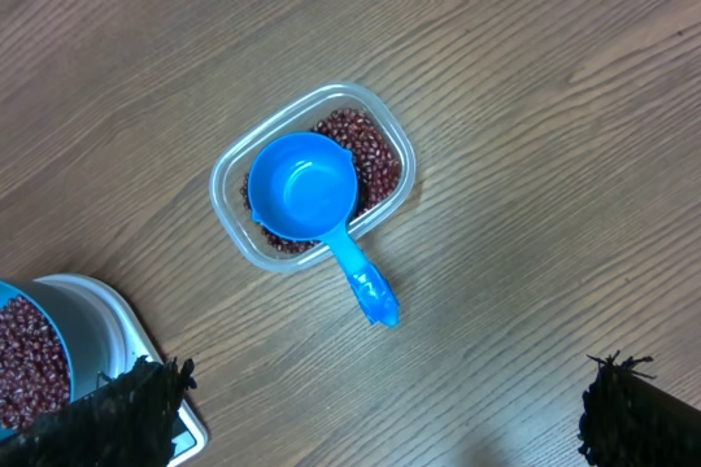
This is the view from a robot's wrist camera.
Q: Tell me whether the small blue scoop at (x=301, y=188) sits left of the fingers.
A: Yes.
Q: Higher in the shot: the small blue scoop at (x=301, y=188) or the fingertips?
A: In the shot, the small blue scoop at (x=301, y=188) appears higher than the fingertips.
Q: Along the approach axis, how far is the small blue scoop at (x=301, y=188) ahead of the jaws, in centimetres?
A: 28.4 centimetres or so.
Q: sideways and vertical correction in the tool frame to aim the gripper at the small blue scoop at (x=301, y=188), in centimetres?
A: The gripper should go 7.9 centimetres left and 5.0 centimetres down.
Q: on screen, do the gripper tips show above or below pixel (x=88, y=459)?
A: In the image, the gripper tips are above pixel (x=88, y=459).
